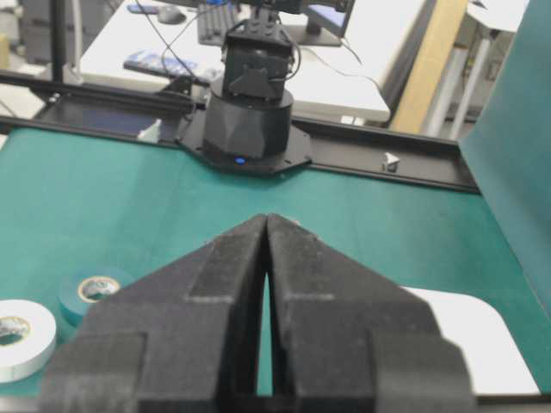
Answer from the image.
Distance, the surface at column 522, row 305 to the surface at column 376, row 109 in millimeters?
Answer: Approximately 636 millimetres.
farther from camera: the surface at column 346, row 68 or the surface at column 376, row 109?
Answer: The surface at column 346, row 68.
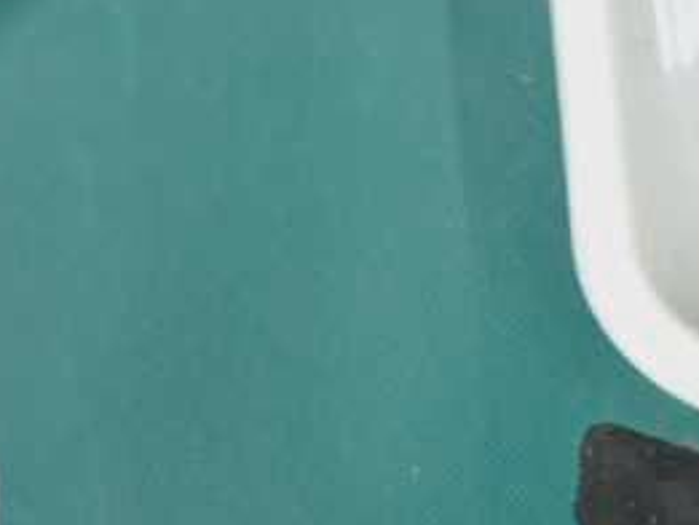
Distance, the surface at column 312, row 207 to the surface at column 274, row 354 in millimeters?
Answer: Approximately 31 millimetres.
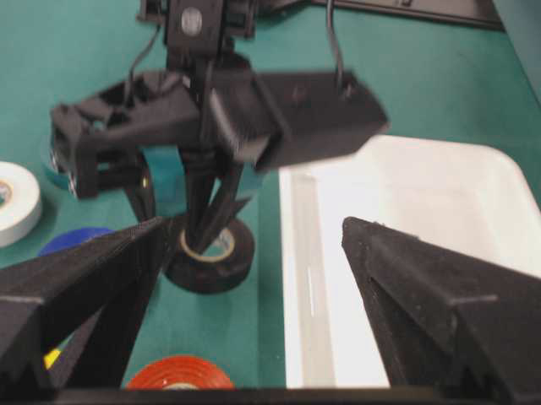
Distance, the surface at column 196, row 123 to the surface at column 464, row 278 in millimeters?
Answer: Approximately 195 millimetres.
